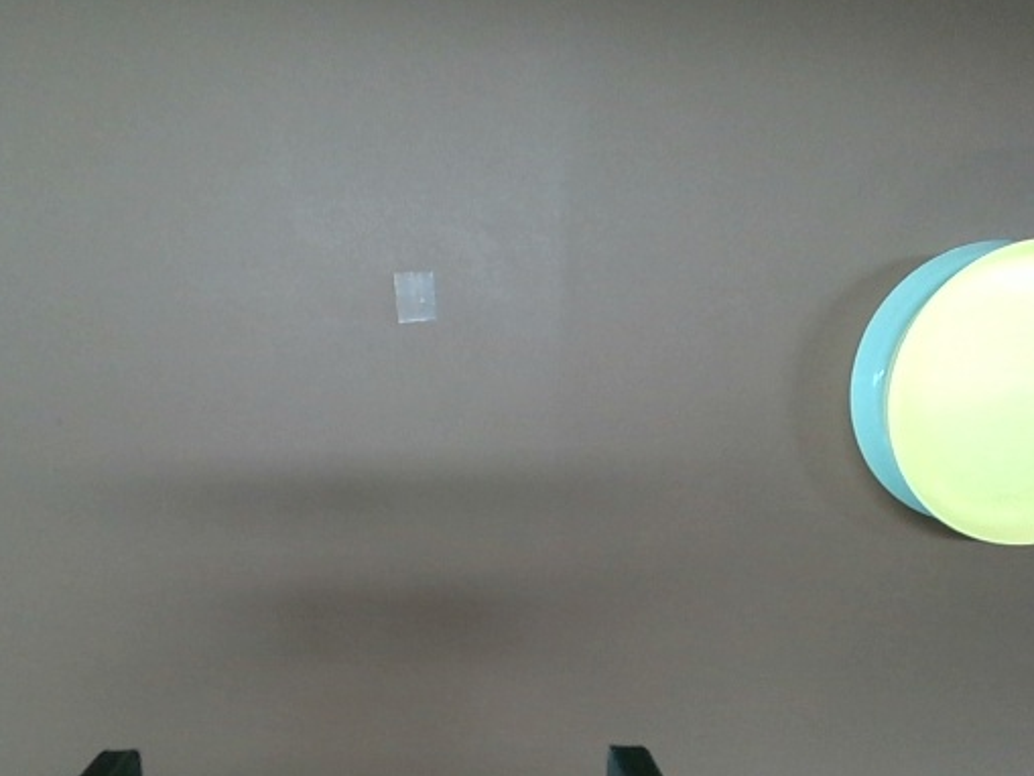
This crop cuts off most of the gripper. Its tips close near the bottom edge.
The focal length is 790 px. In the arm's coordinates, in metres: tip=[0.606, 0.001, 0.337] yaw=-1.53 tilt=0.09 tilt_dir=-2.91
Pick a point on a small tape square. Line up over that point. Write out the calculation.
Small tape square: pixel (415, 287)
Going straight down, the gripper lands at: (399, 471)
Offset right in the picture: about 0.013 m
Offset up in the picture: about 0.114 m
Picture right, in the arm's axes = (cos(yaw), sin(yaw)) = (cos(-1.53), sin(-1.53)) = (0.041, -0.999)
Picture up, in the arm's axes = (-sin(yaw), cos(yaw)) = (0.999, 0.041)
Move = offset right * picture right + offset up * picture up = 0.013 * (0.041, -0.999) + 0.114 * (0.999, 0.041) = (0.114, -0.008) m
Goal = tip + move = (0.606, 0.001) + (0.114, -0.008) = (0.720, -0.007) m
Length of the move = sqrt(0.114^2 + (-0.008)^2) = 0.114 m
Lined up before moving (within 0.02 m)? 0.114 >= 0.02, so no
